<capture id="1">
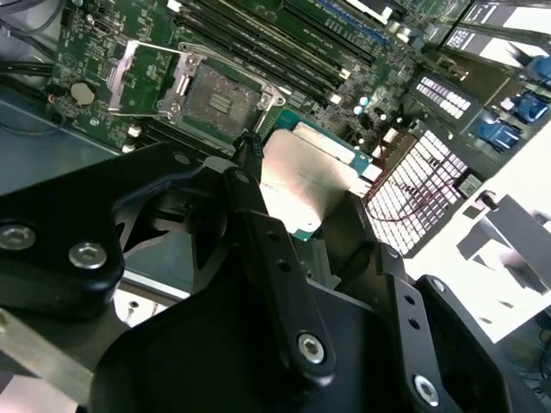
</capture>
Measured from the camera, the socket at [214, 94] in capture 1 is 12 in away.
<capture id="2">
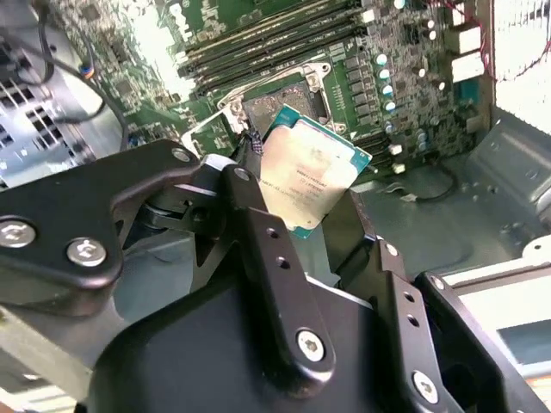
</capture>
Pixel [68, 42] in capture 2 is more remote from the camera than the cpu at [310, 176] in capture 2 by 5 in.
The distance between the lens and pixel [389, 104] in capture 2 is 12 in.
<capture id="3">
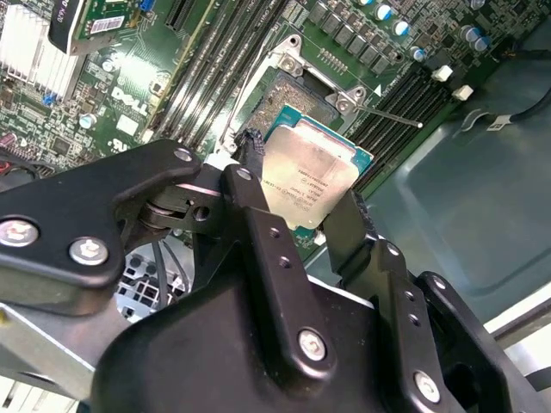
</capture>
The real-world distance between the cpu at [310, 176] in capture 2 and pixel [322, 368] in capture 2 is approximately 4 in.
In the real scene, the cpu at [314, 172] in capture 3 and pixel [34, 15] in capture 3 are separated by 8 in, point to point.
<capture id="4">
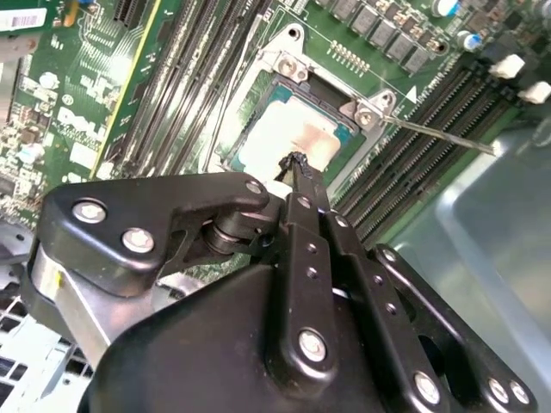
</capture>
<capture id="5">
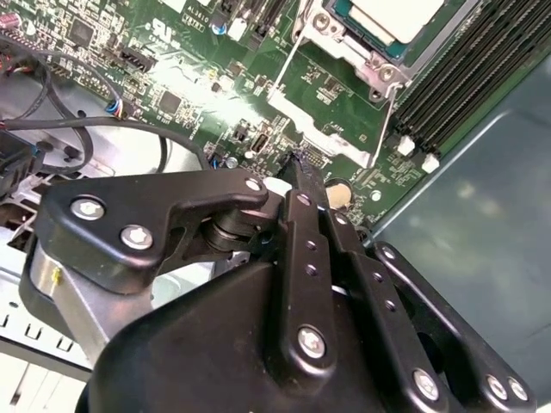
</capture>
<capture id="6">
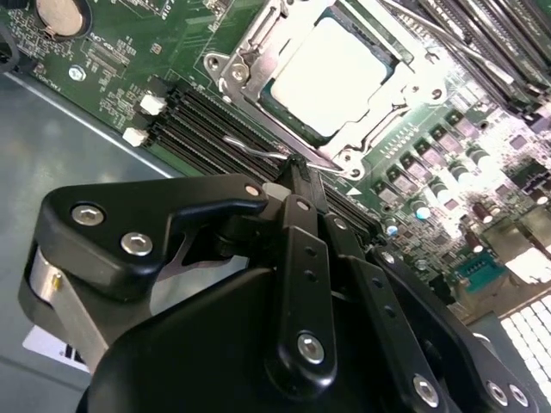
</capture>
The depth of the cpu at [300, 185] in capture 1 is 6 in.
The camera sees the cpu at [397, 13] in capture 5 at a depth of 7 in.
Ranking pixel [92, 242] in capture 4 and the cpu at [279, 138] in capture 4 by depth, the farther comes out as the cpu at [279, 138] in capture 4.
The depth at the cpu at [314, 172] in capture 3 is 6 in.
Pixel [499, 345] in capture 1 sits 70 in from the camera.
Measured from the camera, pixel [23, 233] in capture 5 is 7 in away.
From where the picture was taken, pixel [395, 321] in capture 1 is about 3 in away.
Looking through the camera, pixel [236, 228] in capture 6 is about 4 in away.
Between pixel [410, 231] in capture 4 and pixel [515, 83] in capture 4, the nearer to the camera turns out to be pixel [515, 83] in capture 4.
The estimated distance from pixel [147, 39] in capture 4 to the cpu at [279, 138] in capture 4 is 3 in.
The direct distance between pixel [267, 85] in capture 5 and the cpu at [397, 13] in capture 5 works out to 3 in.
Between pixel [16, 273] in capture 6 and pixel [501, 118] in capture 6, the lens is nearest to pixel [16, 273] in capture 6.
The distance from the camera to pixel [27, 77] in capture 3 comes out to 9 in.
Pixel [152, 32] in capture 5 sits 7 in from the camera.
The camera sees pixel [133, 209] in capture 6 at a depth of 3 in.
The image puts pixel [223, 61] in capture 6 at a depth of 6 in.
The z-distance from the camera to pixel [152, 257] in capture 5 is 3 in.
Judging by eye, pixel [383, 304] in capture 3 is 4 in from the camera.
